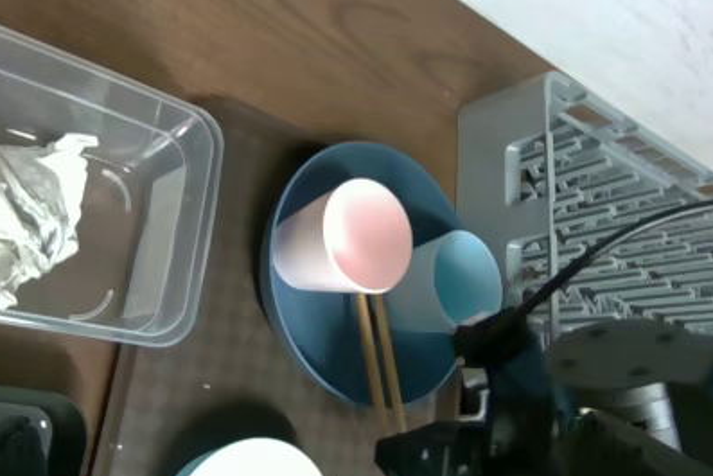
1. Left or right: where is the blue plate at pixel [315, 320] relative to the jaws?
right
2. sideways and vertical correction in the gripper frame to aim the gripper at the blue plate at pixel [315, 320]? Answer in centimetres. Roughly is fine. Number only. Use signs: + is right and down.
1, 18
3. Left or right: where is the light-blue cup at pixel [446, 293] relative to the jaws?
right
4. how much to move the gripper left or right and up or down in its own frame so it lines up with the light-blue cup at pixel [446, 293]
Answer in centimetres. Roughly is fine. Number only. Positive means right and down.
11, 17
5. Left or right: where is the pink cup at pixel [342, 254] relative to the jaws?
right
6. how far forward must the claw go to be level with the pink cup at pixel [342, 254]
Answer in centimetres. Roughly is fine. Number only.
26
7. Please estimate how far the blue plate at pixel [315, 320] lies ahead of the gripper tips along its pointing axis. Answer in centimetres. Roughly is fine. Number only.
31
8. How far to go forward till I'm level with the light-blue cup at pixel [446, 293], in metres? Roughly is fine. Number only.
0.32
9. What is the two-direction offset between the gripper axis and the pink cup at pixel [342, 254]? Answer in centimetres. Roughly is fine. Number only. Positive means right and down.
3, 10
